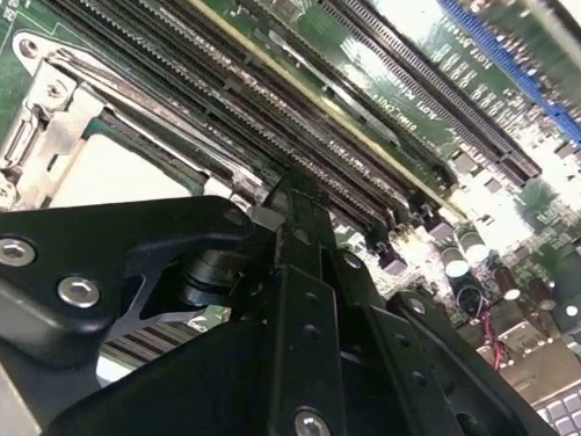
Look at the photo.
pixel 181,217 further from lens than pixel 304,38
no

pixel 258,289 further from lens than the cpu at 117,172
no

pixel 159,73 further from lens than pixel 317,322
yes

